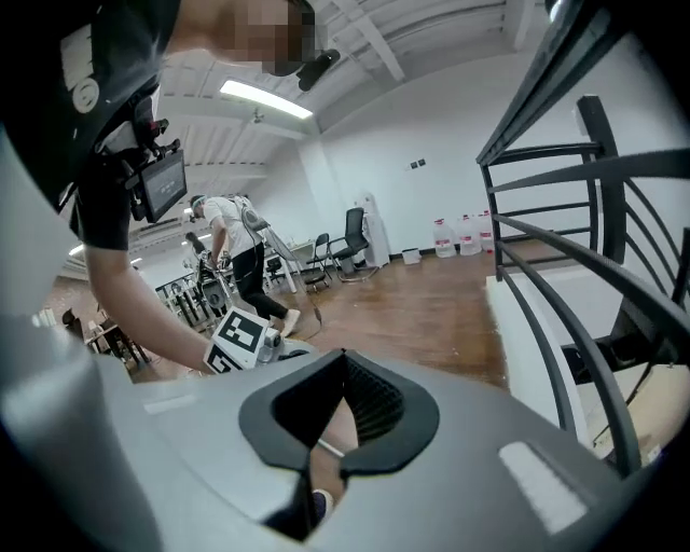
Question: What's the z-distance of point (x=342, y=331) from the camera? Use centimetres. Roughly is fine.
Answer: 122 cm, roughly.

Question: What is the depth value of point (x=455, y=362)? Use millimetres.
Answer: Close to 651 mm.

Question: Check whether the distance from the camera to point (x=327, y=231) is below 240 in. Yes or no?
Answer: yes

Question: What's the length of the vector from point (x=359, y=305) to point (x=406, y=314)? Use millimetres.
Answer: Close to 492 mm.

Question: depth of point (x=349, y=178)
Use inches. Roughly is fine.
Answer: 92 in, roughly.

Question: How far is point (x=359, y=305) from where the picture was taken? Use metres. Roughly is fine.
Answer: 1.53 m or so.

